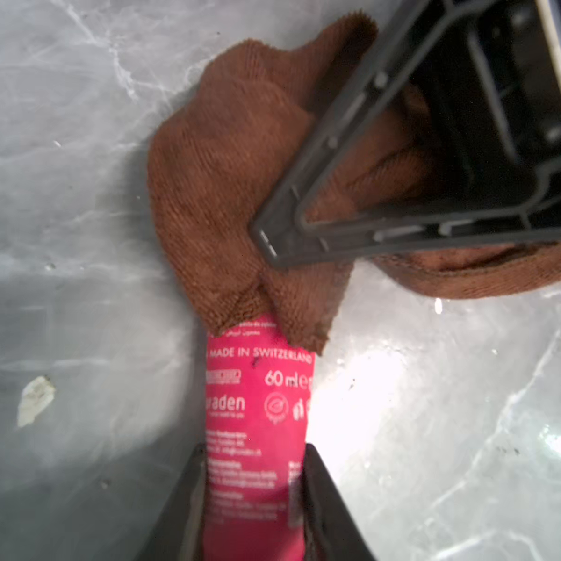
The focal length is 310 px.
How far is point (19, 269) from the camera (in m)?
0.100
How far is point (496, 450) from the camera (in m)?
0.119
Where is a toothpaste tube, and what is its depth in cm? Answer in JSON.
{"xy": [259, 412], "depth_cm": 8.8}
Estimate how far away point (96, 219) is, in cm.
10.8
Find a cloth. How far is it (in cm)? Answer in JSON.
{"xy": [238, 169], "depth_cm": 8.9}
